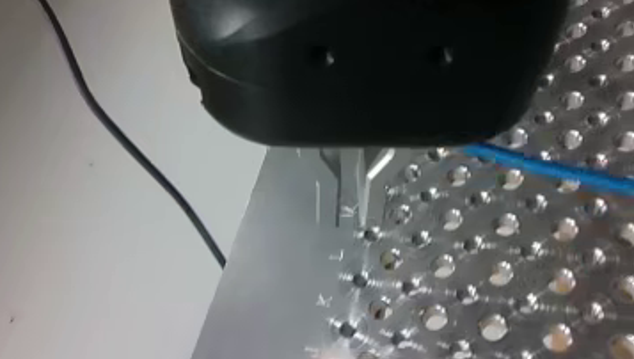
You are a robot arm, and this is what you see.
| farthest of the spot at pixel <263, 303> and the spot at pixel <613, 285> | spot at pixel <263, 303> |
| 3D dist the spot at pixel <611, 292> to the spot at pixel <331, 253> (m) | 0.102 |
| the spot at pixel <611, 292> z distance from camera (m) | 0.183 |
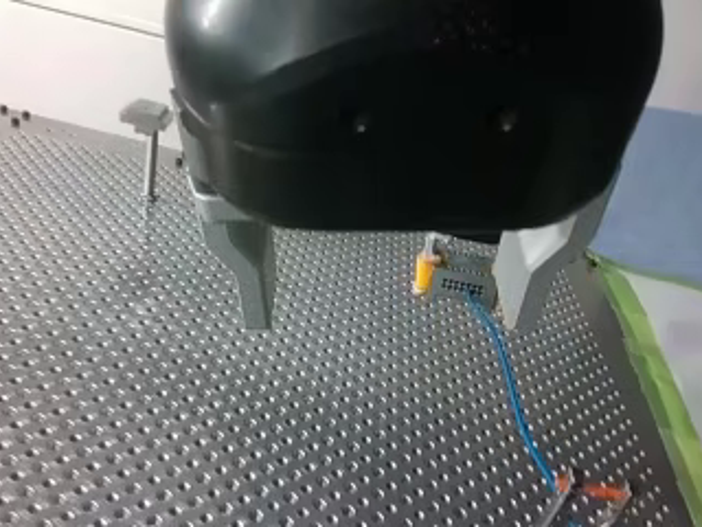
| farthest of the spot at pixel <91, 161> and the spot at pixel <224, 435> | spot at pixel <91, 161> |
| 3D dist the spot at pixel <343, 299> to the spot at pixel <369, 275> (m) | 0.068 |
| the spot at pixel <165, 372> z distance from camera (m) | 0.521 |
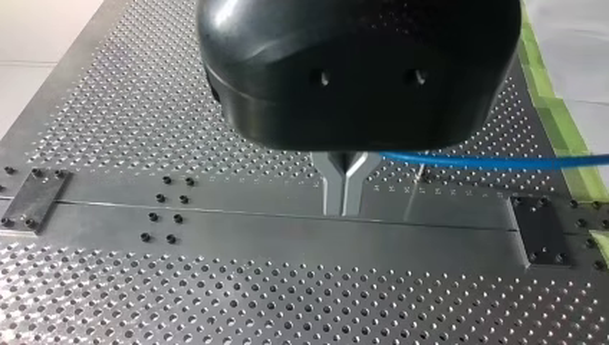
| farthest of the spot at pixel <588, 292> and the spot at pixel <173, 171> | spot at pixel <173, 171> |
| 3D dist the spot at pixel <173, 171> to the spot at pixel <424, 186> (m) | 0.336 |
| the spot at pixel <9, 249> z distance from camera (m) | 0.507 |
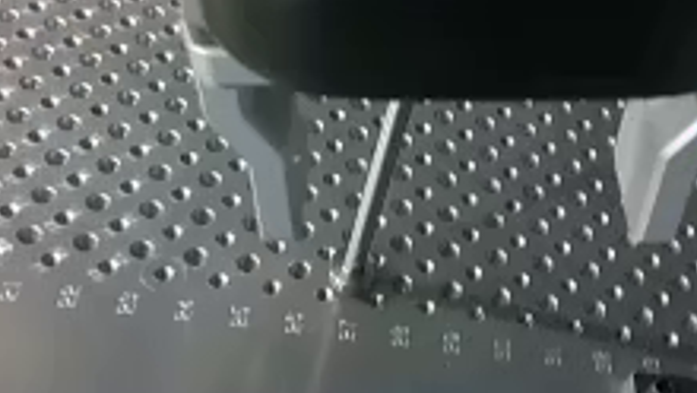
| farthest of the spot at pixel <112, 356> and the spot at pixel <470, 264> | spot at pixel <470, 264> |
| 3D dist the spot at pixel <14, 375> to the spot at pixel <524, 286> (m) | 0.192 |
| the spot at pixel <524, 286> z distance from camera (m) | 0.386 |
